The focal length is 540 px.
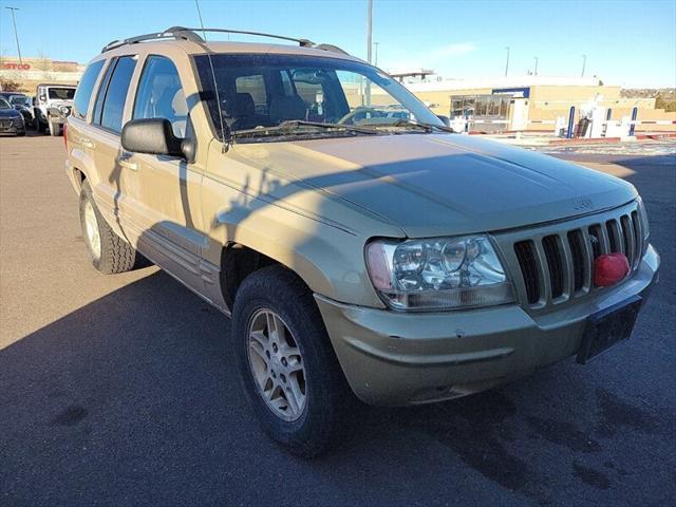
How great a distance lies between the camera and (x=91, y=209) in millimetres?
5168

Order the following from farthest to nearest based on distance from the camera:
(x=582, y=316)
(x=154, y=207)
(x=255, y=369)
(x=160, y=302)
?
1. (x=160, y=302)
2. (x=154, y=207)
3. (x=255, y=369)
4. (x=582, y=316)

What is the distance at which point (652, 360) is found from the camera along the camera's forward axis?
3441 millimetres

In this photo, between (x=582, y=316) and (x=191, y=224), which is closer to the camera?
(x=582, y=316)

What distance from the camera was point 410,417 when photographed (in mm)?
2875

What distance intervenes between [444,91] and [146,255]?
5022 centimetres

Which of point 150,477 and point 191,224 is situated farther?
point 191,224

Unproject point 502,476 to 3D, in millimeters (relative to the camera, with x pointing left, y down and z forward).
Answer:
(-733, 997, 2406)

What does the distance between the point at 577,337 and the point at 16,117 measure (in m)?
24.6

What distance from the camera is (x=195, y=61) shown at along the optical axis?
3.18 metres

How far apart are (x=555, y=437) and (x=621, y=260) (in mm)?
961

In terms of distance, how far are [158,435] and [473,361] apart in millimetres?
1654

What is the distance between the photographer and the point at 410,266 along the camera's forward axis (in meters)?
2.02

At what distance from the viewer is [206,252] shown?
2947mm

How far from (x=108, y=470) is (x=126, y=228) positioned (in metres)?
2.18

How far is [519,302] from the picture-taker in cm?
210

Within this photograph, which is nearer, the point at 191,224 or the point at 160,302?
the point at 191,224

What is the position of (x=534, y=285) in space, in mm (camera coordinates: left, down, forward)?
(-788, 129, 2158)

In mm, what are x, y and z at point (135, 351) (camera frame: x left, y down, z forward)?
(1358, 656, 3619)

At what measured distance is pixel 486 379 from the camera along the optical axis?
210 cm

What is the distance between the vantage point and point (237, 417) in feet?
9.43

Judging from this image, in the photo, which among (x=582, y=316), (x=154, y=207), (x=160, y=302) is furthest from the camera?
(x=160, y=302)

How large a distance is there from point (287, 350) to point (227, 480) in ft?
2.05
